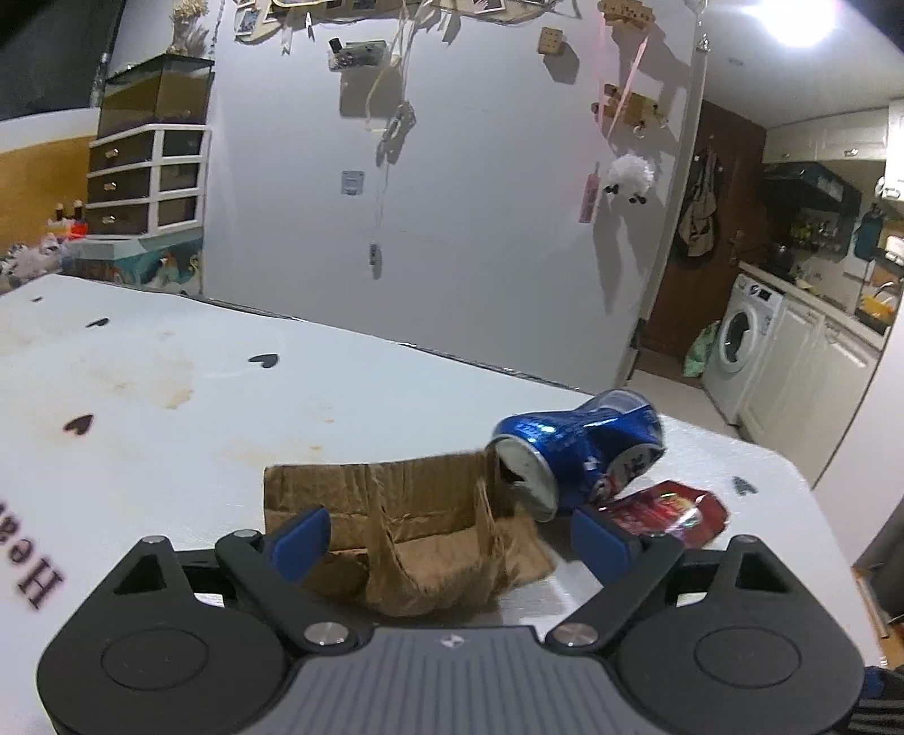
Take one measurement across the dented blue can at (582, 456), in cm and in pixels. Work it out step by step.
Actual size ≈ 5.0 cm
Edges: (567, 411), (597, 501)
Size in the image = sqrt((597 - 567)^2 + (501 - 411)^2) = 95 px
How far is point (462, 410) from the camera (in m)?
0.321
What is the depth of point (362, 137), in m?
0.763
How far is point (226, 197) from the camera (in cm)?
89.7
